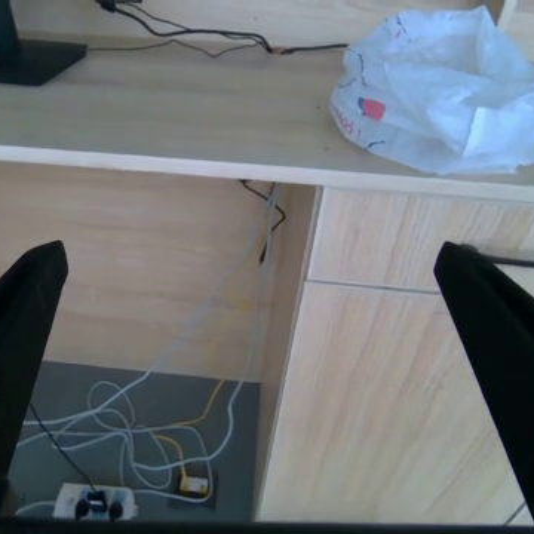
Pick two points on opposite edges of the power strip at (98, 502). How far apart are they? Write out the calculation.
Real span ≈ 17.8 cm
Endpoints: (56, 500), (134, 505)
Span in pixels = sqrt((134 - 56)^2 + (505 - 500)^2) = 78 px
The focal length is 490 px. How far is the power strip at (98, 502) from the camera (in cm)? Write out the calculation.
Depth = focal length * real span / span in pixels = 490 * 17.8 / 78 = 111.8 cm
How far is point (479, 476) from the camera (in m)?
0.793
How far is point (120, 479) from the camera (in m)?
1.183
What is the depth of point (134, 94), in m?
0.658
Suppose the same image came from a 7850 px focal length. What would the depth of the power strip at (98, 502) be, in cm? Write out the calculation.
Depth = focal length * real span / span in pixels = 7850 * 17.8 / 78 = 1791.4 cm
